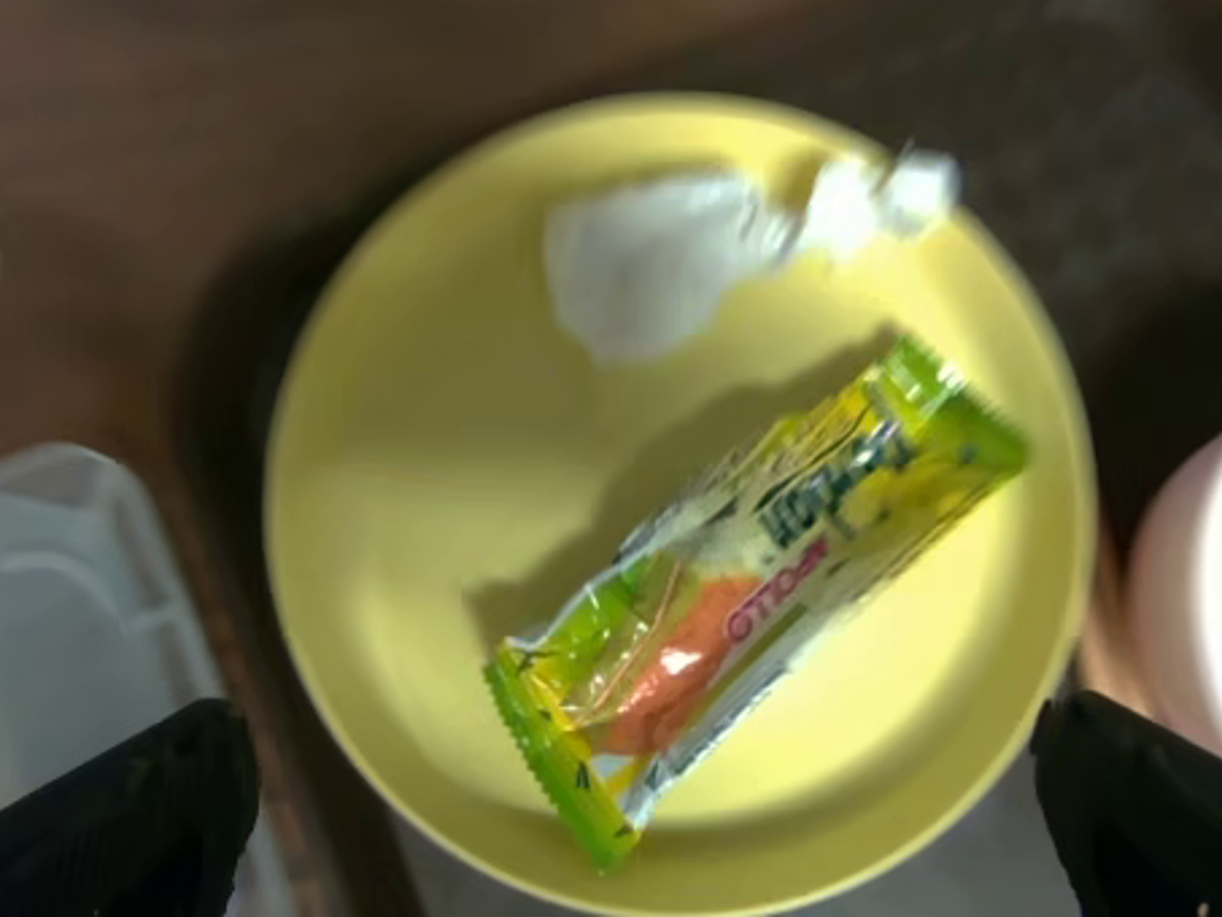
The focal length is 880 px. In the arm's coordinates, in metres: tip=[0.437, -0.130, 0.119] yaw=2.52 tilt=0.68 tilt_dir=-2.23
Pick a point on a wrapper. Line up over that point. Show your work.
Wrapper: pixel (624, 689)
Spot straight below the gripper: (621, 686)
Offset right in the image ≈ 0.001 m
Offset up in the image ≈ 0.000 m
Image right, in the arm's axes = (cos(yaw), sin(yaw)) = (cos(2.52), sin(2.52)) = (-0.813, 0.582)
Image up, in the arm's axes = (-sin(yaw), cos(yaw)) = (-0.582, -0.813)
Move = offset right · image right + offset up · image up = 0.001 · (-0.813, 0.582) + 0.000 · (-0.582, -0.813) = (-0.001, 0.001) m
New position = tip + move = (0.437, -0.130) + (-0.001, 0.001) = (0.436, -0.129) m
Distance to move = √((-0.001)² + 0.001²) = 0.001 m
Lined up before moving (within 0.02 m)? 0.001 < 0.02, so yes
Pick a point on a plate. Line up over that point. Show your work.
Plate: pixel (476, 457)
Spot straight below the gripper: (621, 686)
Offset right in the image ≈ -0.037 m
Offset up in the image ≈ 0.055 m
Image right, in the arm's axes = (cos(yaw), sin(yaw)) = (cos(2.52), sin(2.52)) = (-0.813, 0.582)
Image up, in the arm's axes = (-sin(yaw), cos(yaw)) = (-0.582, -0.813)
Move = offset right · image right + offset up · image up = -0.037 · (-0.813, 0.582) + 0.055 · (-0.582, -0.813) = (-0.002, -0.066) m
New position = tip + move = (0.437, -0.130) + (-0.002, -0.066) = (0.435, -0.196) m
Distance to move = √((-0.002)² + (-0.066)²) = 0.066 m
Lined up before moving (within 0.02 m)? 0.066 ≥ 0.02, so no
